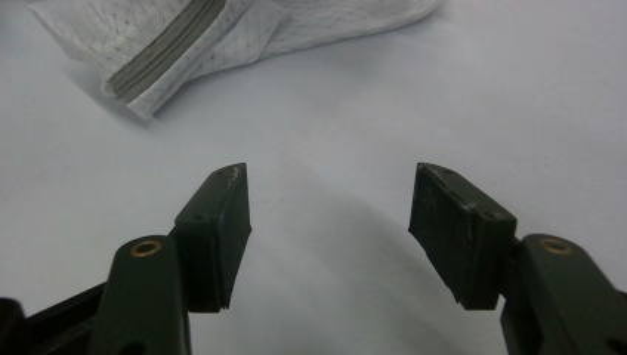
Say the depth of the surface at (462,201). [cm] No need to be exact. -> about 8 centimetres
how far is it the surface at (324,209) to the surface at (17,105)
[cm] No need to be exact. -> about 19 centimetres
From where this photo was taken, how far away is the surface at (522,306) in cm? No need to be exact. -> about 6 centimetres
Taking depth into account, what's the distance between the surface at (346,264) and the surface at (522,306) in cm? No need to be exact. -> about 7 centimetres
